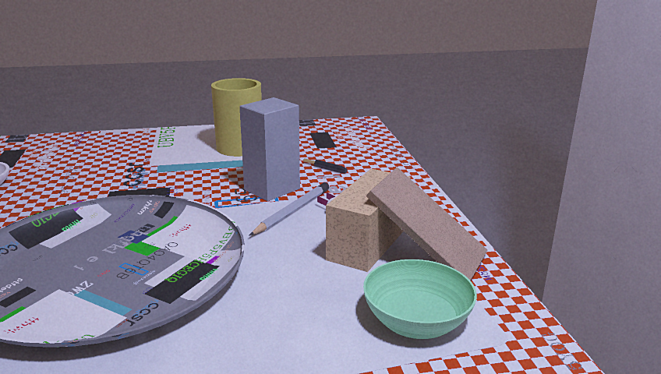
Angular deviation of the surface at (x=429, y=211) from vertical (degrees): 56
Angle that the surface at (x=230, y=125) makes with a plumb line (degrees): 1
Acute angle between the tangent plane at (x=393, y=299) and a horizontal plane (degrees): 1
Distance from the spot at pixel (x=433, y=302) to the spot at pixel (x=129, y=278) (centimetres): 24.4
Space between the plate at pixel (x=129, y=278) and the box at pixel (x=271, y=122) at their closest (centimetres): 6.8
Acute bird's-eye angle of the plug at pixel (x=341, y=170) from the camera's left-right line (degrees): 33
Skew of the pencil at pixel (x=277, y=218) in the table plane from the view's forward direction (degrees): 32
